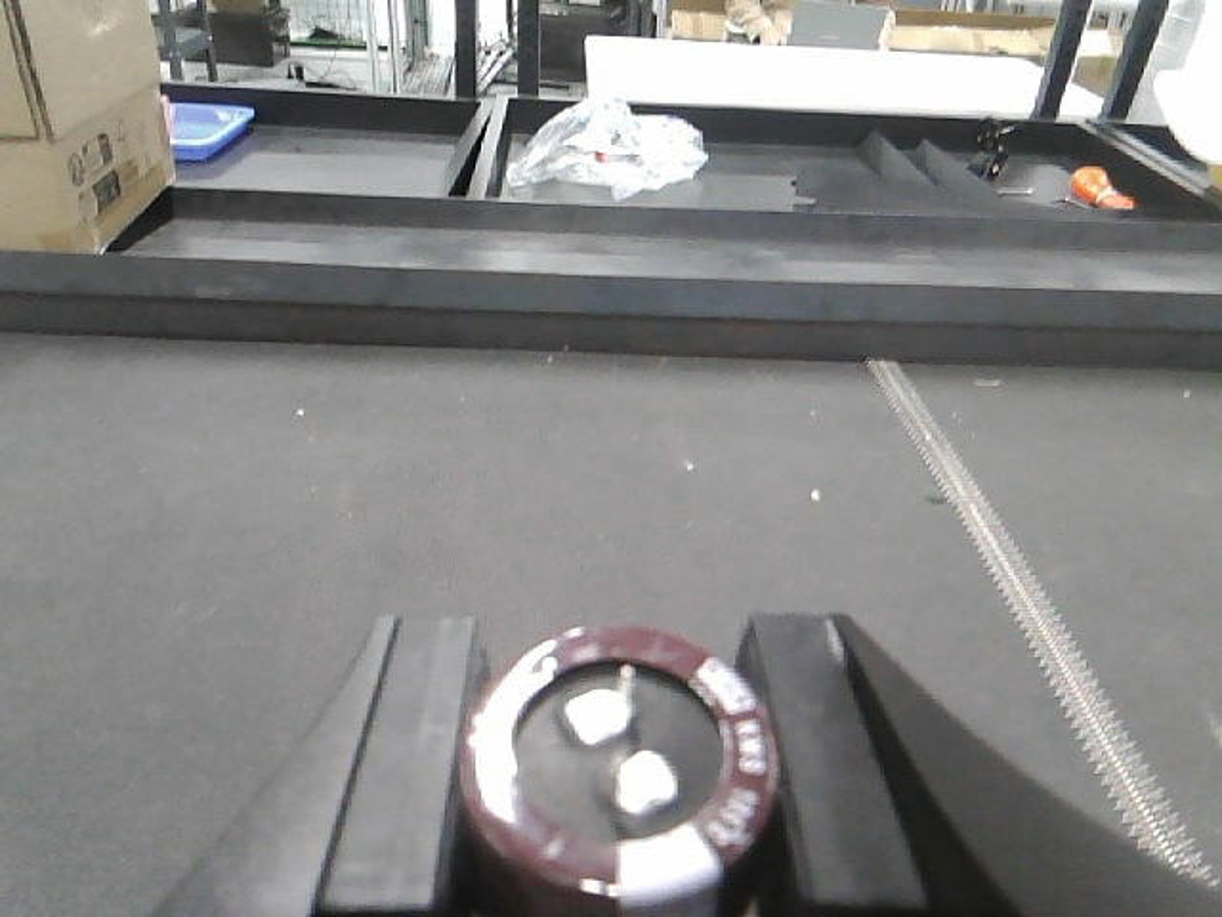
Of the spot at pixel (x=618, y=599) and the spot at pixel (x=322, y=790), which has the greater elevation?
The spot at pixel (x=322, y=790).
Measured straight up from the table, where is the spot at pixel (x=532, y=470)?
0.0 inches.
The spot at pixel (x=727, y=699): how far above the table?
12.9 inches.
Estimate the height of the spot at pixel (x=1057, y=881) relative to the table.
13.3 inches.
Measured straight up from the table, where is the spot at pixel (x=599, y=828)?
12.8 inches.
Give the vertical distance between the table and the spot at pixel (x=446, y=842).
12.9 inches.
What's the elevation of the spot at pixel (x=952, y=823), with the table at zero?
13.2 inches.
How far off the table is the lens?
15.8 inches.
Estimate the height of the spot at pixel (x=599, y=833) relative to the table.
12.8 inches.
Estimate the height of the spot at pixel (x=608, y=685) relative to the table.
12.8 inches.
